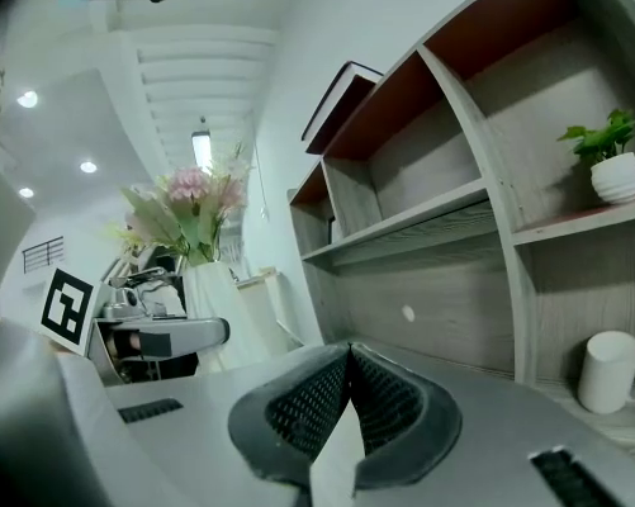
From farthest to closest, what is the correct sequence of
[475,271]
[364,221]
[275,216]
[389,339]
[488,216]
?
1. [275,216]
2. [389,339]
3. [364,221]
4. [475,271]
5. [488,216]

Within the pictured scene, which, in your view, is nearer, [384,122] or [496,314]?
[496,314]

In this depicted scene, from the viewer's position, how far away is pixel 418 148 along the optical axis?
1.076 ft

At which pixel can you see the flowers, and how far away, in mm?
(188, 204), 168 mm

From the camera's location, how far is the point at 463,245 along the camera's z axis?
28.7 centimetres

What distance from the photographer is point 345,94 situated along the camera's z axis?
26.2 centimetres

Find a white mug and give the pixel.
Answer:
[612,372]

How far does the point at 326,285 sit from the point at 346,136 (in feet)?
1.648

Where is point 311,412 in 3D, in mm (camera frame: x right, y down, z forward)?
(-6, 73, 75)

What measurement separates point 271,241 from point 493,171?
1691 millimetres

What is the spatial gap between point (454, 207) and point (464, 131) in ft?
0.410

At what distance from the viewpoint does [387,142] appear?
0.395 m

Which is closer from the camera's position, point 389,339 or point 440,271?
point 440,271

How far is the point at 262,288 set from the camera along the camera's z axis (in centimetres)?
125.0

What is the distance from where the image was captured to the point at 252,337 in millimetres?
192

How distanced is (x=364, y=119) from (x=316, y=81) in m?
0.586

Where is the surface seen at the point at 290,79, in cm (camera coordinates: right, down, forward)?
(-18.9, -97.1, 86.8)

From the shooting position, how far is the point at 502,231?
0.454 feet

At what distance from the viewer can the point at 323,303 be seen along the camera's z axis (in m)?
0.691

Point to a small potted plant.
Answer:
(607, 159)
